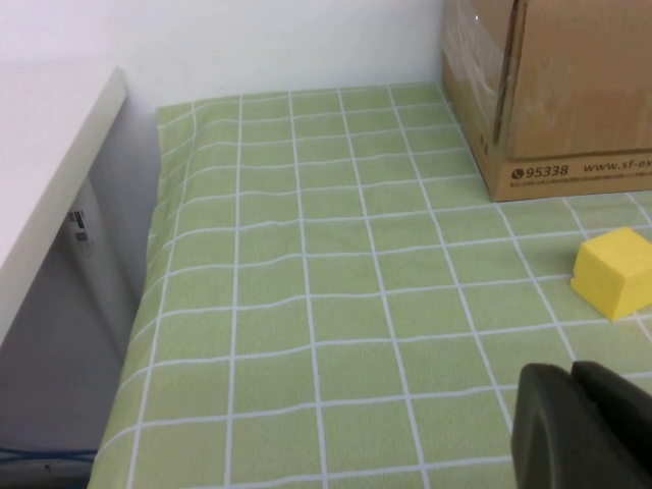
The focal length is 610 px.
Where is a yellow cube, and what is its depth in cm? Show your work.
Pixel: (616, 271)
Endpoints: (610, 232), (610, 320)
Apparent span = 320 − 232 = 88 px
Physical span ≈ 5.3 cm
Distance from the camera = focal length × physical span ÷ apparent span = 610 × 5.3 ÷ 88 = 36.7 cm
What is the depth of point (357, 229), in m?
0.454
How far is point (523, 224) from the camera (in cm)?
44.8
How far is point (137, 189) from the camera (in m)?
0.722
